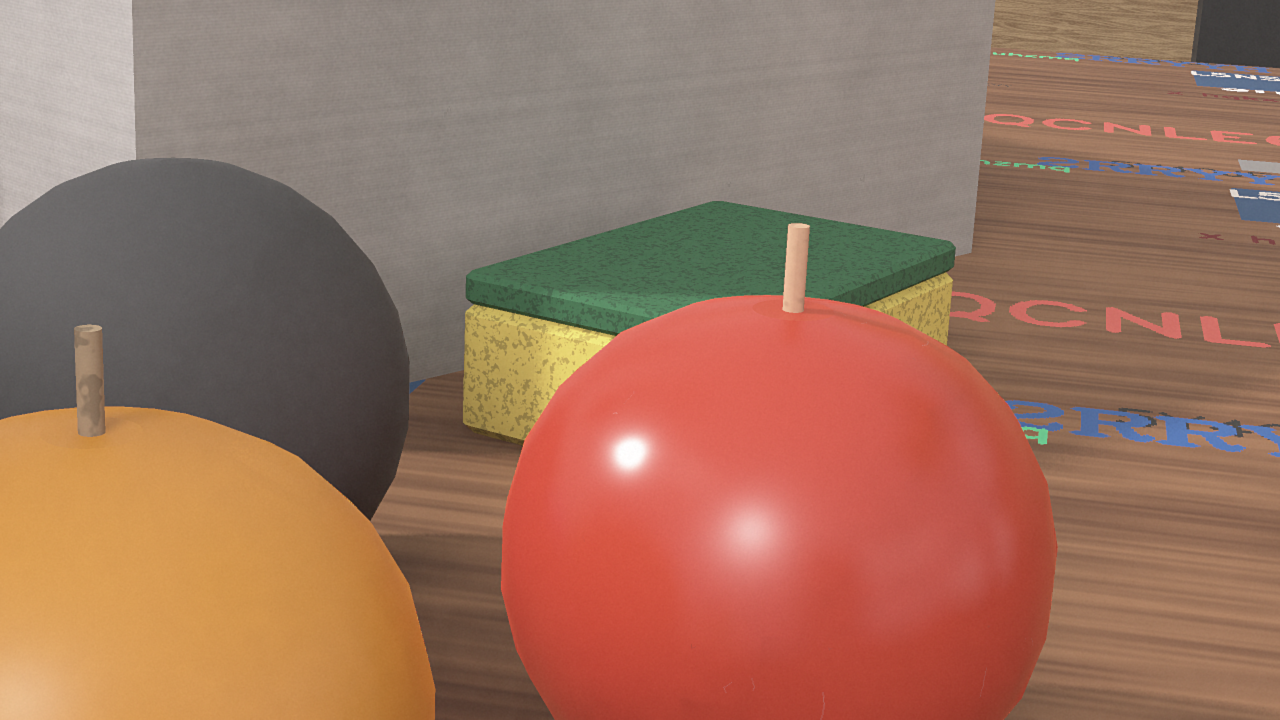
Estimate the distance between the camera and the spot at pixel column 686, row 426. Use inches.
I'd estimate 8.5 inches.
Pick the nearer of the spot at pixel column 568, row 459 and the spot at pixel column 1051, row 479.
Pretty sure it's the spot at pixel column 568, row 459.
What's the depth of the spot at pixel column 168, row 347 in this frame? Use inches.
Roughly 10.0 inches.
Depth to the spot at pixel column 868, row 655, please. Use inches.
Roughly 8.3 inches from the viewpoint.
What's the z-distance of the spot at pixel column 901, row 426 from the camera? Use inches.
Around 8.5 inches.
